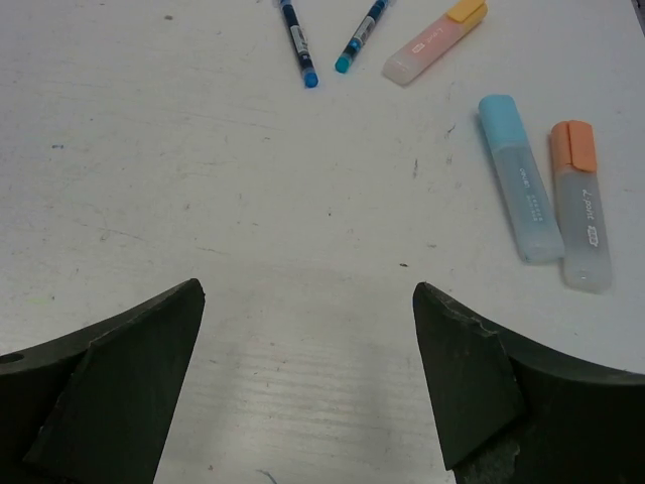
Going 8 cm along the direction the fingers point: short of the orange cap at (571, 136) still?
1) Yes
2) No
1) Yes
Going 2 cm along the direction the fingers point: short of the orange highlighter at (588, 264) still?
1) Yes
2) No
1) Yes
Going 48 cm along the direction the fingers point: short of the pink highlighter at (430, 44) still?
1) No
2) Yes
1) No
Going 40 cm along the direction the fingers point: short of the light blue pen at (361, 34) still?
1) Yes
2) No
2) No
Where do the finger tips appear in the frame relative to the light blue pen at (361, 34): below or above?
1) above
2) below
2) below
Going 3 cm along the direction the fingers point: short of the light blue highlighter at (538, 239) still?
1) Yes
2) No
1) Yes
